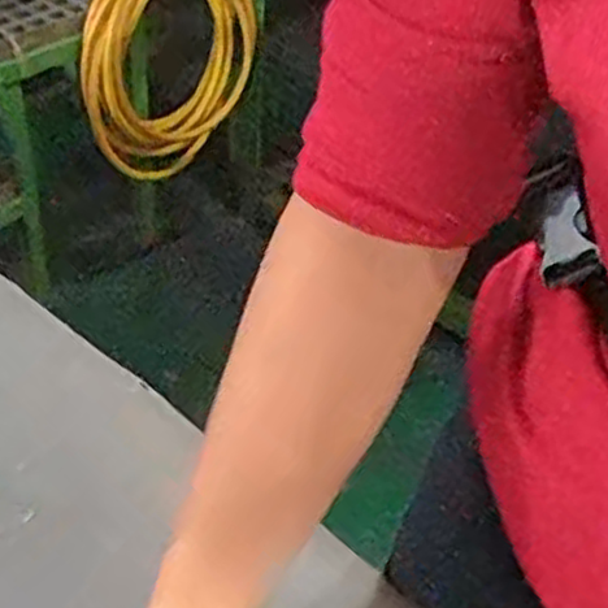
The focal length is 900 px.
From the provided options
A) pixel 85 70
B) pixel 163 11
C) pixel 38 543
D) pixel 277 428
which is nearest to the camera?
pixel 277 428

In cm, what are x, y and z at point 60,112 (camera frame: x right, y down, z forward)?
(-42.9, -33.7, 156.5)

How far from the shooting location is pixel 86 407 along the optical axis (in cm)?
68.5

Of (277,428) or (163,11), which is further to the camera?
(163,11)

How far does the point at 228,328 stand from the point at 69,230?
1.584ft

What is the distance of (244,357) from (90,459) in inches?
12.35

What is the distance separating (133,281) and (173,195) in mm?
203

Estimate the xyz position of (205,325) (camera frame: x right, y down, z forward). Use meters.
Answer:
(-0.226, 0.050, 2.050)

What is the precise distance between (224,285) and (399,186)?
171.8 cm

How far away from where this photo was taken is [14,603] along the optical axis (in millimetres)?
561

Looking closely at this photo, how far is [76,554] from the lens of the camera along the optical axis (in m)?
0.589

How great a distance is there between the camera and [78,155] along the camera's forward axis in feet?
5.449

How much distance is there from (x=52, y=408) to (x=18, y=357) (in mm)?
92

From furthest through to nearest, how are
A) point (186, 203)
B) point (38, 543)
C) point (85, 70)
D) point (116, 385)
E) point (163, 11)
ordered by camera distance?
point (186, 203)
point (163, 11)
point (85, 70)
point (116, 385)
point (38, 543)

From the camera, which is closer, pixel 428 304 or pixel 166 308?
pixel 428 304

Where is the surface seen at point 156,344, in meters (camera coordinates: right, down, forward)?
(-0.330, 0.092, 1.989)

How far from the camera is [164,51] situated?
69.89 inches

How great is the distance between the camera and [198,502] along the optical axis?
0.350 m

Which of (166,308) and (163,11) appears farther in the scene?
(166,308)

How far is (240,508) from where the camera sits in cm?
35.1

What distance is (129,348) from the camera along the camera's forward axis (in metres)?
1.946

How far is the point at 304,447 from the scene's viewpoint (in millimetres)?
361

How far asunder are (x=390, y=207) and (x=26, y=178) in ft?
4.342
